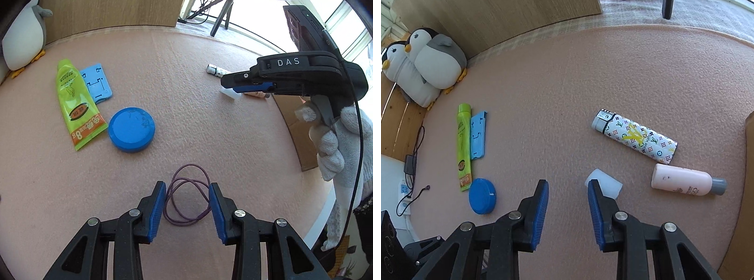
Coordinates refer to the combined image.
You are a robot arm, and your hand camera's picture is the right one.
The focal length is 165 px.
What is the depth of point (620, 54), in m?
0.180
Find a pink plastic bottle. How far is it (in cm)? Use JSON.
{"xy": [683, 180], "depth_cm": 10.3}
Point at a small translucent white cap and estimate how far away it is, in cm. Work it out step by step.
Location: (607, 184)
Edge pixels: (588, 175), (620, 192)
Size in pixels = √((620 − 588)² + (192 − 175)²) = 36 px
Actual size ≈ 3.3 cm
Depth = focal length × actual size ÷ size in pixels = 165 × 3.3 ÷ 36 = 15.1 cm
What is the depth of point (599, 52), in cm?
19.3
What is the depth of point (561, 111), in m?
0.189
